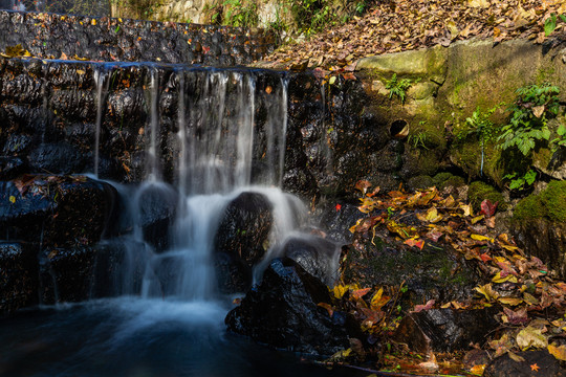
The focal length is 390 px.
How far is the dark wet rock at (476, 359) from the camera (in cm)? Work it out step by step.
Edge pixels: (462, 362), (489, 355)
Real size ≈ 21.6 cm
Size in the image = √((489 − 462)² + (362 − 355)²) = 28 px
Distance = focal length × real size / size in the image = 390 × 21.6 / 28 = 300.9 cm
